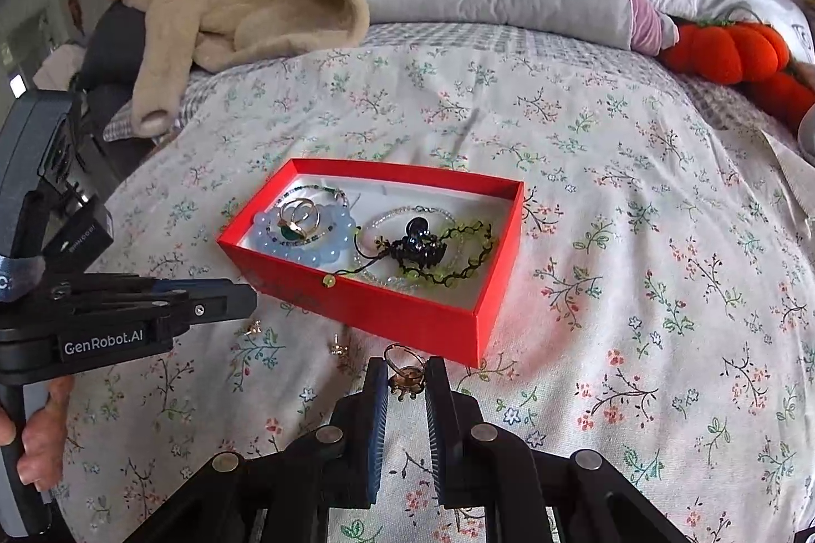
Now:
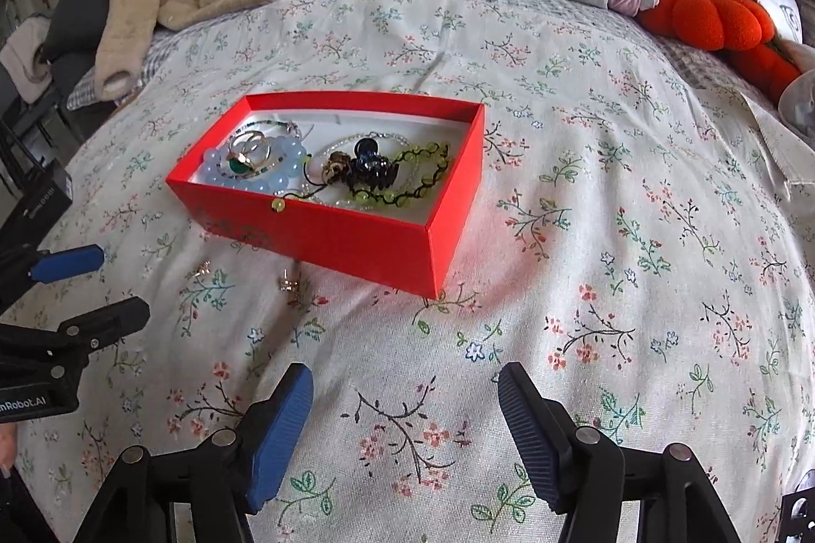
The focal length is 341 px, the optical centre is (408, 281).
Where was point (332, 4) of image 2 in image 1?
[368, 56]
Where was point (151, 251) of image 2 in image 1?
hidden
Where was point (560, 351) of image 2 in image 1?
[588, 413]
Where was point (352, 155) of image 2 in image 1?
[402, 233]
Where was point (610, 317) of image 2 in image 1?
[635, 379]
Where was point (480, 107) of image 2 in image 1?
[521, 184]
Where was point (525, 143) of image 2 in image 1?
[560, 209]
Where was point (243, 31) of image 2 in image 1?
[280, 80]
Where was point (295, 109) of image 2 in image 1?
[342, 177]
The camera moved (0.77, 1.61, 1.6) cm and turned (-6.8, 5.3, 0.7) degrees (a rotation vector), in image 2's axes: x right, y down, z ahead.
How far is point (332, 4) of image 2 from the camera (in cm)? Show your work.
Same point in image 1: (368, 56)
Lens distortion: too large to triangulate
Estimated depth ≈ 35.9 cm
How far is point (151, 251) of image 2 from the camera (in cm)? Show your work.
Same point in image 1: hidden, so can't triangulate
Estimated depth ≈ 20.9 cm
